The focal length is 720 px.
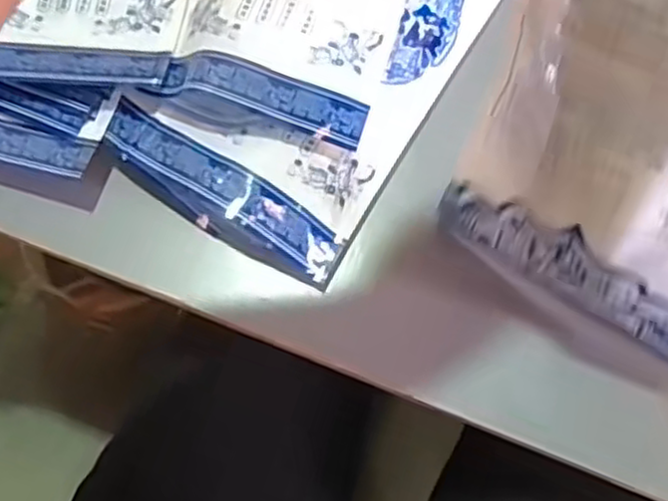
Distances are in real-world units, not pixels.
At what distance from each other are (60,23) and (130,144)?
0.319 feet

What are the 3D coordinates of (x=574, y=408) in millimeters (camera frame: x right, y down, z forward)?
(139, 87, 443)

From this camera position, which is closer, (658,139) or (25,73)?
(658,139)

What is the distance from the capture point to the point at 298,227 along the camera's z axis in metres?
0.431

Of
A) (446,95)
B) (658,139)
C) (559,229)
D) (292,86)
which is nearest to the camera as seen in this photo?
(658,139)

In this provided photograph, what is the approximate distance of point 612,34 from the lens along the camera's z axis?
24.1cm

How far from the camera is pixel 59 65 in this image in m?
0.428

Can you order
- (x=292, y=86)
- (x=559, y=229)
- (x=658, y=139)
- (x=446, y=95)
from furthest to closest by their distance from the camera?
1. (x=446, y=95)
2. (x=292, y=86)
3. (x=559, y=229)
4. (x=658, y=139)

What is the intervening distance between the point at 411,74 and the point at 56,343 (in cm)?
73.1

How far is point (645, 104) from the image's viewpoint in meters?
0.256

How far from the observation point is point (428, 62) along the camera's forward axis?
1.515 feet

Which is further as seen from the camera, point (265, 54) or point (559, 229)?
point (265, 54)

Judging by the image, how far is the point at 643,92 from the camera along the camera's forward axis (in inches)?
9.92

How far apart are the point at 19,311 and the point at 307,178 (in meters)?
0.719

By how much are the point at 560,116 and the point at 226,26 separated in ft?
0.715

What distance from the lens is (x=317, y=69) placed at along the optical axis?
0.418m

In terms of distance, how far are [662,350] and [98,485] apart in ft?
1.283

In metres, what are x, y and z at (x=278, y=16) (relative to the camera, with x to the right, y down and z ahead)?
(-0.034, -0.144, 0.420)

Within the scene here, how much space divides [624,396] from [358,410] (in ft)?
0.732

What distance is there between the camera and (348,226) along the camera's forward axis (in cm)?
44.4

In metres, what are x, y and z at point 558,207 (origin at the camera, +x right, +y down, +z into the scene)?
(0.103, -0.022, 0.333)

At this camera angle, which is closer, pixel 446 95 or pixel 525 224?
pixel 525 224

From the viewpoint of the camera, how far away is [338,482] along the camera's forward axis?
599 mm
